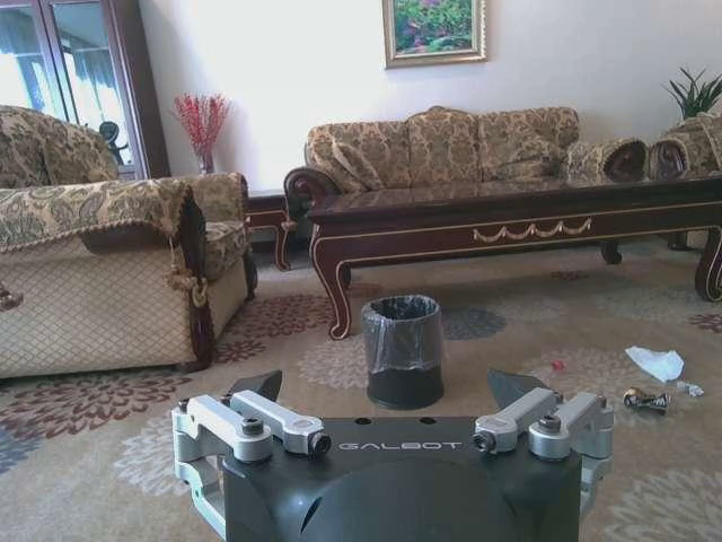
length (the black bin at pixel (402, 326)): 0.3m.
width across the black bin at pixel (402, 326): 0.2m.
